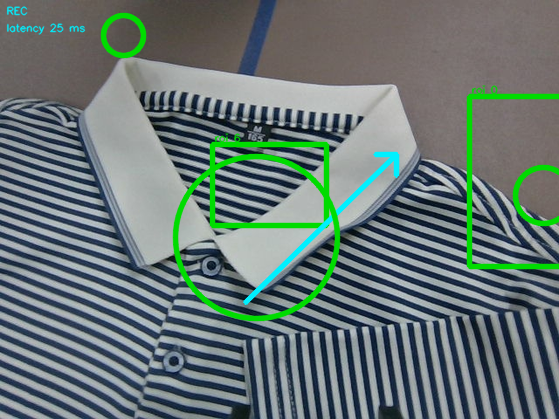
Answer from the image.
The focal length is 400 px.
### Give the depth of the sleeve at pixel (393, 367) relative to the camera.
~19.7 centimeters

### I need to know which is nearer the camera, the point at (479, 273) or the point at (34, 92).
the point at (479, 273)

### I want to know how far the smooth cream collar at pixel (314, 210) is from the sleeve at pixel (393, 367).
~8.7 centimeters

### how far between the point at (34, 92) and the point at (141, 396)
~18.8 centimeters

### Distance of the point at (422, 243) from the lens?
~21.3 centimeters

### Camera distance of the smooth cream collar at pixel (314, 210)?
~21.4 centimeters

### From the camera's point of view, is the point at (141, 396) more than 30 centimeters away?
no

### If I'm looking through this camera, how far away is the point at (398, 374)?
~19.7 centimeters

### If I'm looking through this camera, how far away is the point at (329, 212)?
~21.2 centimeters

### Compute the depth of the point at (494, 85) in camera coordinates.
~23.4 centimeters

